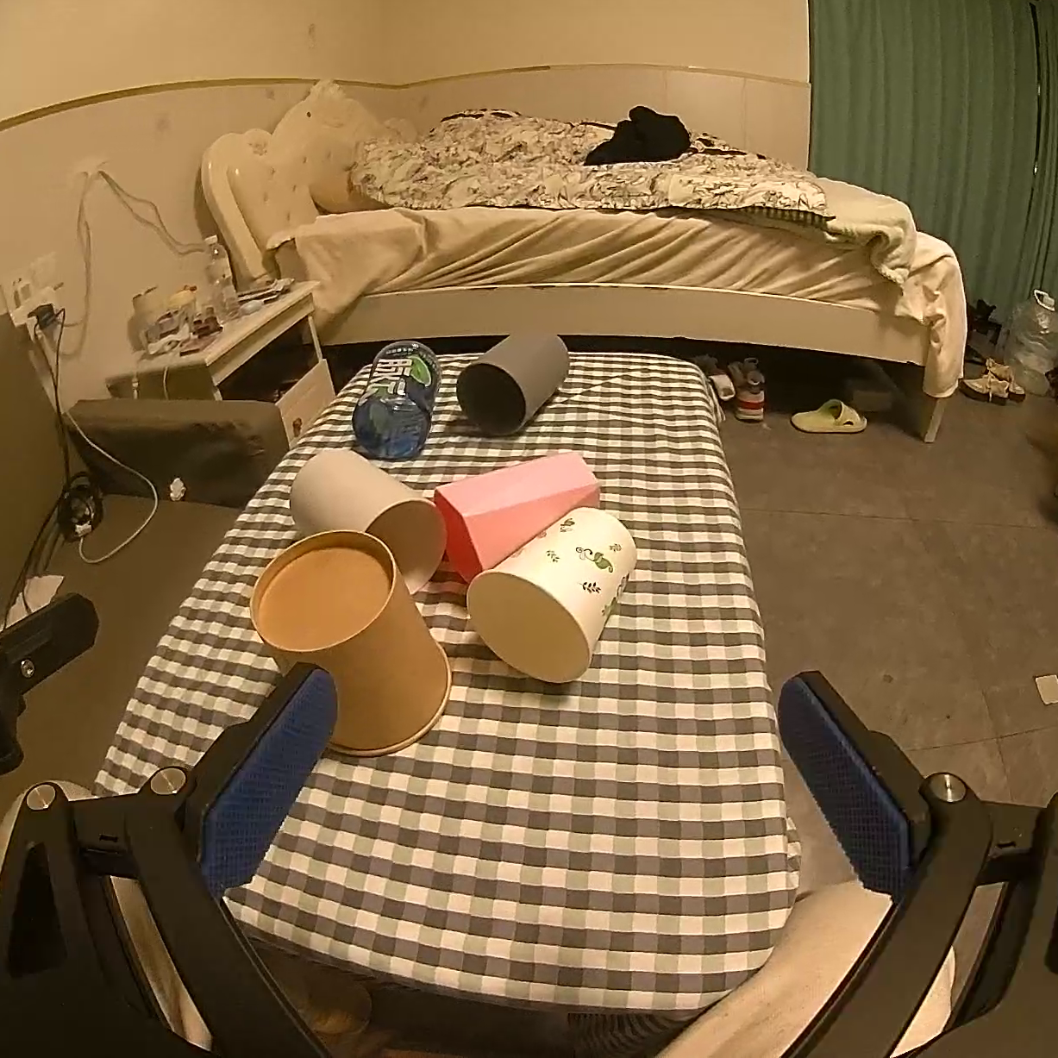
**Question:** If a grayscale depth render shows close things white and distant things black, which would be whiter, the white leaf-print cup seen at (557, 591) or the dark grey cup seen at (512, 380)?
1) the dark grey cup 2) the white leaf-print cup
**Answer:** 2

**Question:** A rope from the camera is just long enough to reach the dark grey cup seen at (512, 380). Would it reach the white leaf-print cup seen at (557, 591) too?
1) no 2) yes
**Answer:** 2

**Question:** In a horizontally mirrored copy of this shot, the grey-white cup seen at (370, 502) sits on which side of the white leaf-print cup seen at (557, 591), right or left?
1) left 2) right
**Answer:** 2

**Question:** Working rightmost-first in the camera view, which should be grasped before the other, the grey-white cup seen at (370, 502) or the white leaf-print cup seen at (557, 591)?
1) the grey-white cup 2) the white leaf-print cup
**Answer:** 2

